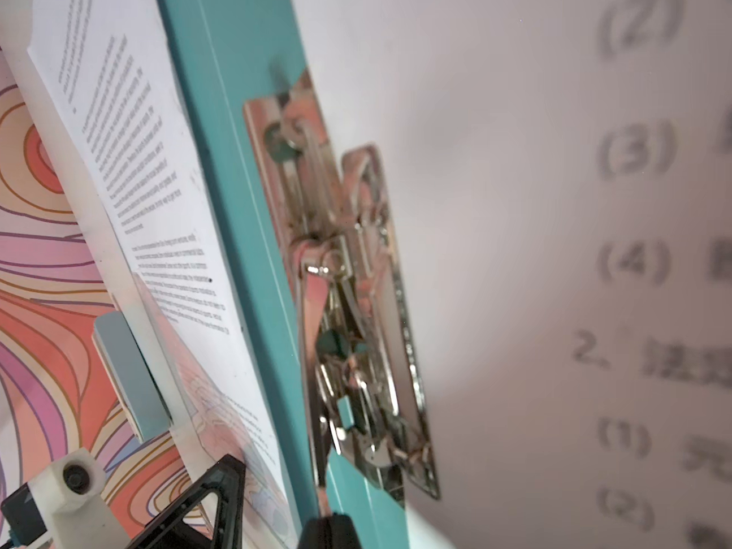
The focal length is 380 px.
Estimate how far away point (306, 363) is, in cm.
9.0
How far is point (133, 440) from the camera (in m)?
0.60
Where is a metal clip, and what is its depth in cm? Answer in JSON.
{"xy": [331, 214], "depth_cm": 7.5}
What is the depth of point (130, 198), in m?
0.22
